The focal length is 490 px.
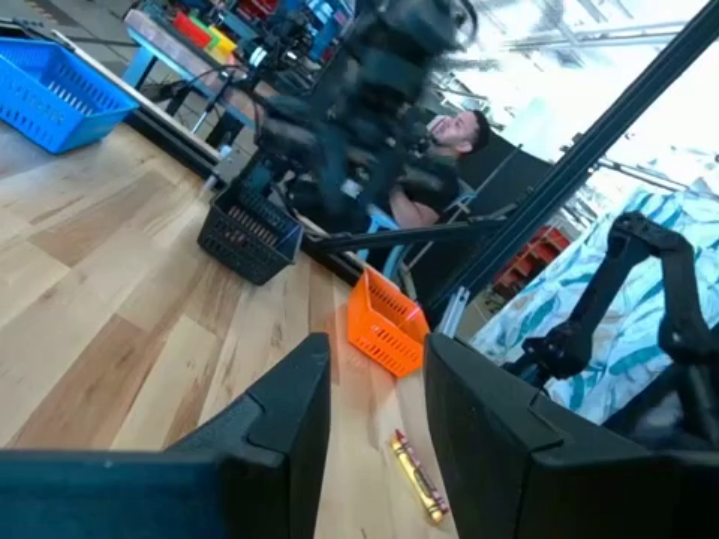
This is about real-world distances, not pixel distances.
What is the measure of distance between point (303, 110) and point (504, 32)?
4.312 m

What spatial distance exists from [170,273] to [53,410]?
0.669ft

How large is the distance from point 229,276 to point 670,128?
356.5cm

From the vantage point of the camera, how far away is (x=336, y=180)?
16.46 inches

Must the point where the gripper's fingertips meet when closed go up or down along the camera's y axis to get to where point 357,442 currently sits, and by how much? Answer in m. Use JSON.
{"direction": "down", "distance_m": 0.140}

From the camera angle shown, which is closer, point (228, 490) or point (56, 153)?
point (228, 490)

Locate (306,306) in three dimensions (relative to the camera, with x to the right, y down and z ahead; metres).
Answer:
(-0.068, 0.046, 0.613)

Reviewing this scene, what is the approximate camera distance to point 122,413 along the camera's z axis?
291mm

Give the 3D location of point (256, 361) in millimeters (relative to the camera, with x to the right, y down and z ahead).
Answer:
(-94, 84, 438)

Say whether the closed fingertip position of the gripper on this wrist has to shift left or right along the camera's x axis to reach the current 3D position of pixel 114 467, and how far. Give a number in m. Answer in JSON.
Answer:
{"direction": "left", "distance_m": 0.023}

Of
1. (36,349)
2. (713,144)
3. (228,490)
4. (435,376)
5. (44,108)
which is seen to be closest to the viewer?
(228,490)

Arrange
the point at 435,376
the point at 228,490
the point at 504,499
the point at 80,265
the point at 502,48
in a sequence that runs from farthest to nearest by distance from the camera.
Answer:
the point at 502,48, the point at 80,265, the point at 435,376, the point at 504,499, the point at 228,490

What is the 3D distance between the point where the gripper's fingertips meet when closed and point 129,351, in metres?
0.286

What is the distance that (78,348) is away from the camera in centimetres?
30.7

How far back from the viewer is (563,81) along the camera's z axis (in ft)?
12.977

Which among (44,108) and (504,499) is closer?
(504,499)

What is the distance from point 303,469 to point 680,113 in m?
3.890

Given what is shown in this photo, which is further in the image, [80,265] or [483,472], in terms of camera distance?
[80,265]

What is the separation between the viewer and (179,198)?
59.9 cm

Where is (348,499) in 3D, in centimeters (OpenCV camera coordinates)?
(-0.9, 18.0, 37.7)

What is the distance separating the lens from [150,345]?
35.7 cm

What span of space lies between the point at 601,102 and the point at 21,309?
4165mm

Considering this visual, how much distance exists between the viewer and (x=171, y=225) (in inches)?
20.81

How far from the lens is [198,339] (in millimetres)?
403

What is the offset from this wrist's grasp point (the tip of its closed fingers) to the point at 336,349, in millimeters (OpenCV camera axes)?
(-34, 75, 463)

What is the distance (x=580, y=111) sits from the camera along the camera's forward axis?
3.790m

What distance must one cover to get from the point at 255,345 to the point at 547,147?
364.7 cm
